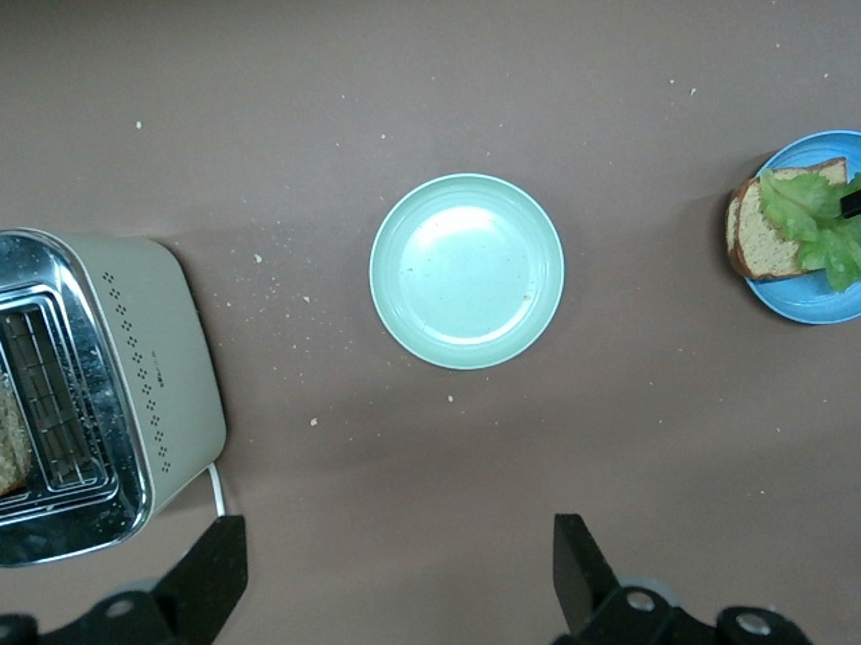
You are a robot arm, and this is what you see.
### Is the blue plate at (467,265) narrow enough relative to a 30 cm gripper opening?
Yes

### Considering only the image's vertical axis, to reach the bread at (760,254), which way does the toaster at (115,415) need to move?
Up

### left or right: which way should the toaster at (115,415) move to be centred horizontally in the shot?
Right

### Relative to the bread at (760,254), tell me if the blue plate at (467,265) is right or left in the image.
Left

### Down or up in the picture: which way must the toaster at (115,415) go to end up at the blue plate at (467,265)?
Up

